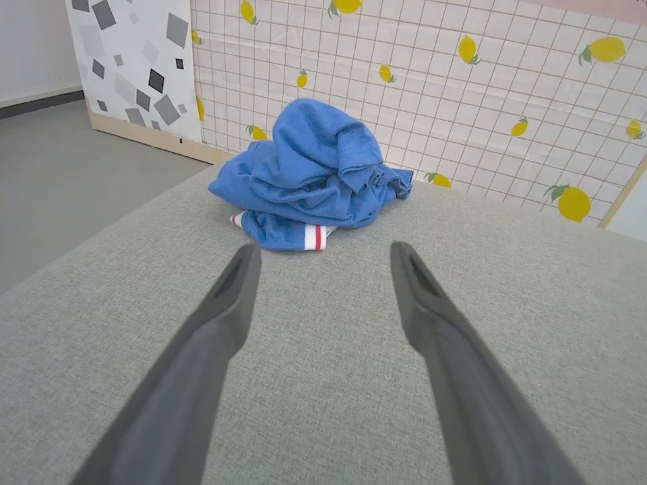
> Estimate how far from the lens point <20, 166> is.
107.8 cm, roughly.
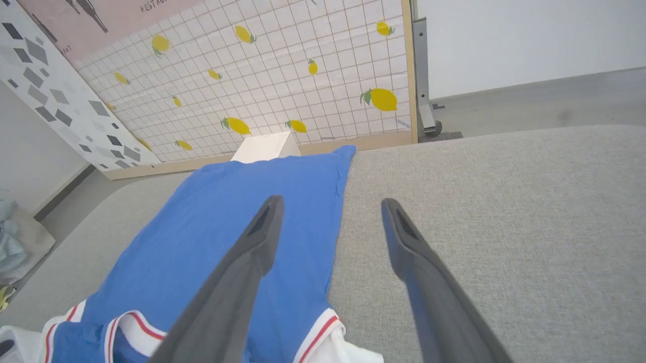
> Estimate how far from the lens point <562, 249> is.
21.7 cm, roughly.
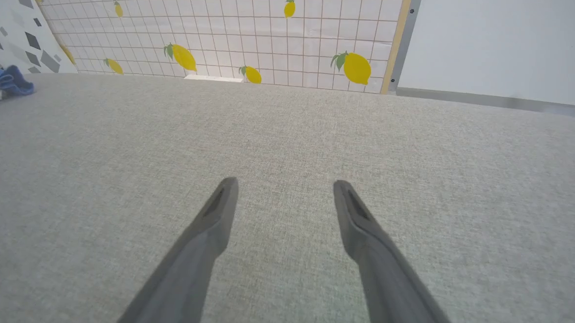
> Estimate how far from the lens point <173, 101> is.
25.6 cm, roughly.
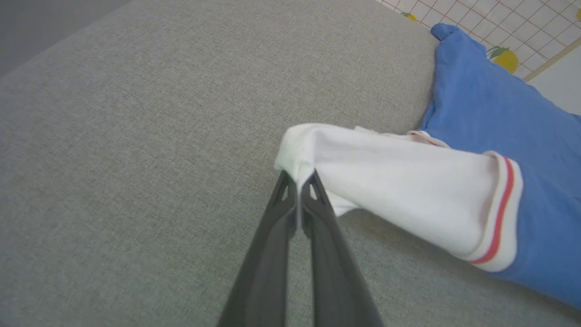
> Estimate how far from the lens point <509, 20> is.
59.6 cm, roughly.
